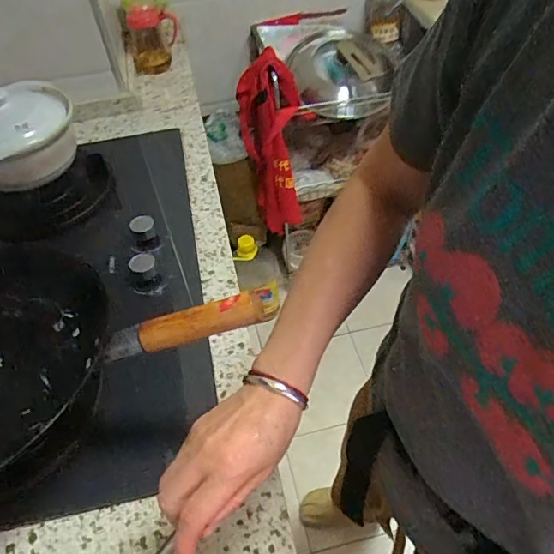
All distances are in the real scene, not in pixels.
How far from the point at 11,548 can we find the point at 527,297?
0.571 meters

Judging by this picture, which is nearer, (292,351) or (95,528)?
(292,351)

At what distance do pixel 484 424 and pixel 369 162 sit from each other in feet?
0.792

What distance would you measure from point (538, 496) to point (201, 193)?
0.749 meters

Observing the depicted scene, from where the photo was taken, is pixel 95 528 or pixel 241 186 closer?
pixel 95 528

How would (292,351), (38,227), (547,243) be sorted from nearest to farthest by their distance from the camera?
1. (547,243)
2. (292,351)
3. (38,227)

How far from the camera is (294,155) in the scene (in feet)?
4.862

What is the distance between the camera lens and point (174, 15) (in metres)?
1.208

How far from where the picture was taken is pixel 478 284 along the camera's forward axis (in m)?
0.274

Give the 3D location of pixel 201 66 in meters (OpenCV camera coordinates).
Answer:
(-0.212, -0.594, 1.360)

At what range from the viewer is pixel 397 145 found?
1.233 feet

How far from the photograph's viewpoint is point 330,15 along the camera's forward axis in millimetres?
1351

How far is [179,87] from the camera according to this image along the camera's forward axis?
1.153m

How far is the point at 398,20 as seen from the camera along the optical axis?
1.372 meters

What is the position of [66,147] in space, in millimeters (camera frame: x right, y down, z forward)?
(-355, -219, 812)

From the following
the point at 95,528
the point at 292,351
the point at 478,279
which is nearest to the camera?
the point at 478,279

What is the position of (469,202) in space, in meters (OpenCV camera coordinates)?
(0.111, -0.043, 0.277)

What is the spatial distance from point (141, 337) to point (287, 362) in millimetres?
155

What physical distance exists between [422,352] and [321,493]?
3.394 ft

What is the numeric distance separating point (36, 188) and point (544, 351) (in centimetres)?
81.0

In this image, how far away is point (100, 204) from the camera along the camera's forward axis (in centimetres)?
86.1

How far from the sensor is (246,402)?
0.387 meters

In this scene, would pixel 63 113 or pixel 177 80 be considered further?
pixel 177 80
